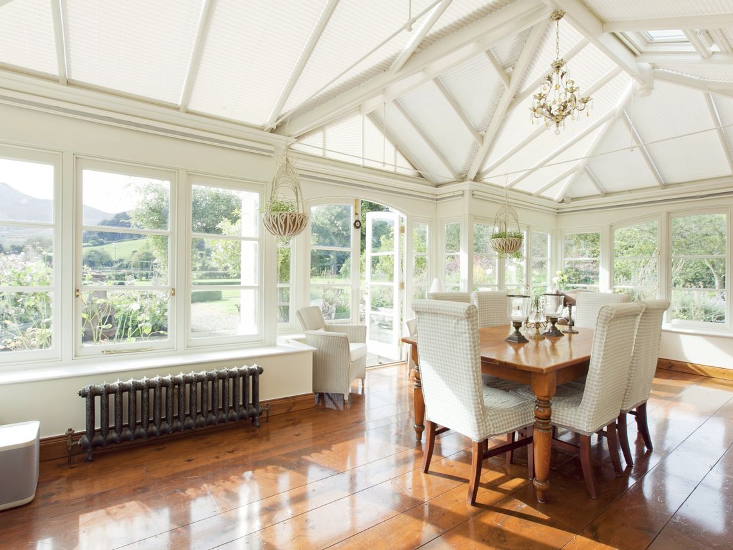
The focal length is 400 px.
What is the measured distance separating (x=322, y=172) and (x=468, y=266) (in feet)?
8.10

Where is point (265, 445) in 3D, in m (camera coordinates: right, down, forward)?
(-0.77, 1.30, 3.02)

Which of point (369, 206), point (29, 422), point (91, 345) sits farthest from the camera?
point (369, 206)

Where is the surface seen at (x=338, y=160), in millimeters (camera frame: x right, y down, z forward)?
(-357, -1436, 4972)

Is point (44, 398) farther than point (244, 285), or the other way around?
point (244, 285)

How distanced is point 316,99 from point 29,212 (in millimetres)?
2451

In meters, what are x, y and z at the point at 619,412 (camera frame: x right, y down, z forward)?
(1.65, 0.89, 2.59)

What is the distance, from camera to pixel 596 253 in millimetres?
6782

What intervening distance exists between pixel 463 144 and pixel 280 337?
10.7ft

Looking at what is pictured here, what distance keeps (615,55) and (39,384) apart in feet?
16.6

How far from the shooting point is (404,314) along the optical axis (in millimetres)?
5669

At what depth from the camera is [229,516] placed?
84.4 inches

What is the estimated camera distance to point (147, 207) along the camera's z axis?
132 inches

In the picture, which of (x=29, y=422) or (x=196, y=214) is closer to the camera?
(x=29, y=422)

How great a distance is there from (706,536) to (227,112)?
4.31 m

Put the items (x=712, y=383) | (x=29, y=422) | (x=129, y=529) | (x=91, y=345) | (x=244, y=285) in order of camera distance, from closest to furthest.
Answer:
(x=129, y=529), (x=29, y=422), (x=91, y=345), (x=244, y=285), (x=712, y=383)

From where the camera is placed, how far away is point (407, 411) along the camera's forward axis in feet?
12.4

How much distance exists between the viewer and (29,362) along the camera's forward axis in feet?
9.55

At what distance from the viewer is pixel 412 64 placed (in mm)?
3225

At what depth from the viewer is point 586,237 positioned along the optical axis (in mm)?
6891

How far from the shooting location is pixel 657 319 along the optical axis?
2.74 meters

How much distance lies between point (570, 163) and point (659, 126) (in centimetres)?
118

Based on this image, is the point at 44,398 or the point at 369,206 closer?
the point at 44,398
